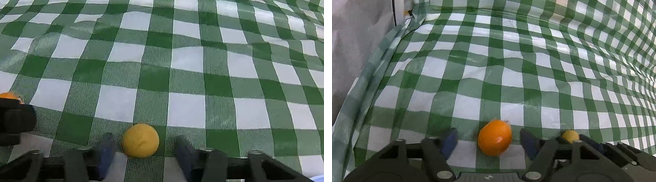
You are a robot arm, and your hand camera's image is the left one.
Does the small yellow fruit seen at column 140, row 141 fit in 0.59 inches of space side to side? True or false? false
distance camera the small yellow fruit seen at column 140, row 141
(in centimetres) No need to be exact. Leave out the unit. 15
